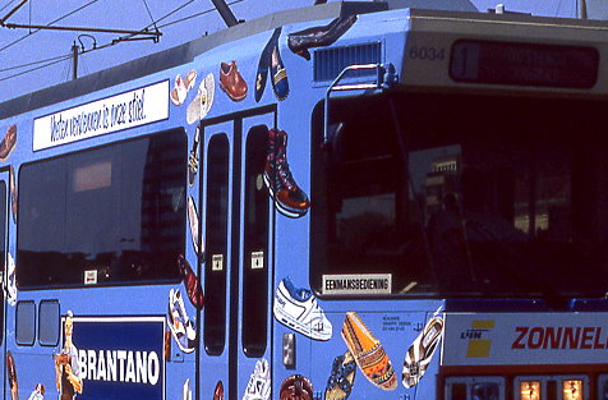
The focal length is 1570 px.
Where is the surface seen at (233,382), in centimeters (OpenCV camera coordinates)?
(-46, 119, 1020)

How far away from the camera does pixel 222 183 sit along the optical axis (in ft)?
34.4

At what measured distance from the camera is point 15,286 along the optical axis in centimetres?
1352

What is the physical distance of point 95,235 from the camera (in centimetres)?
1223

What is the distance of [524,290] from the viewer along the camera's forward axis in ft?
30.5

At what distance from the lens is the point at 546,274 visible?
9.48 metres

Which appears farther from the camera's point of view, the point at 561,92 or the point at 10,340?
the point at 10,340

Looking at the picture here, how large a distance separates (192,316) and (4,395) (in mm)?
3589

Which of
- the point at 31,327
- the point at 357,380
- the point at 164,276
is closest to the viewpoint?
the point at 357,380

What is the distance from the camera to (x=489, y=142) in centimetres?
952

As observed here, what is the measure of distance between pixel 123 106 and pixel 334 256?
3180 millimetres

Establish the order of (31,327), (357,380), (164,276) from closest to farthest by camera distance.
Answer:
1. (357,380)
2. (164,276)
3. (31,327)

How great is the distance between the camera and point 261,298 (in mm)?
9944

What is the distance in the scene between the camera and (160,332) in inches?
437

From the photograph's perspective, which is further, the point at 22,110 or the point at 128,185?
the point at 22,110

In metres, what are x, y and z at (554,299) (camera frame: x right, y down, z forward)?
(1.49, 0.59, 9.39)

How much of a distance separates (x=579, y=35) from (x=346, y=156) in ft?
5.52

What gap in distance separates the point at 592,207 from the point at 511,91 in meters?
0.89

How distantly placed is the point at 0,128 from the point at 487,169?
243 inches

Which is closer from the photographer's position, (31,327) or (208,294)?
(208,294)

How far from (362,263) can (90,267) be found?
3.52 metres

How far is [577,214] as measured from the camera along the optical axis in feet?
31.9

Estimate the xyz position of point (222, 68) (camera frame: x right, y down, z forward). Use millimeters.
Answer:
(-552, -894, 10665)
